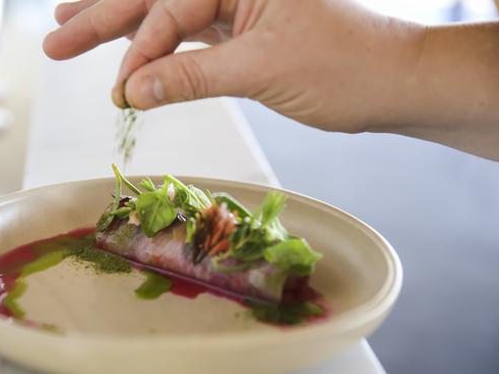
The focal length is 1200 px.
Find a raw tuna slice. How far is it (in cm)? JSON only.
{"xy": [182, 263], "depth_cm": 62.4}
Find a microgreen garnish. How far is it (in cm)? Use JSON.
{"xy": [216, 226], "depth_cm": 61.0}
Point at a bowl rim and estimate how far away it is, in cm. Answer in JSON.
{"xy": [174, 339], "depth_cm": 49.3}
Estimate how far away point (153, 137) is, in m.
0.931
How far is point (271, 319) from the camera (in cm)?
57.7
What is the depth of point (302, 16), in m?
0.636
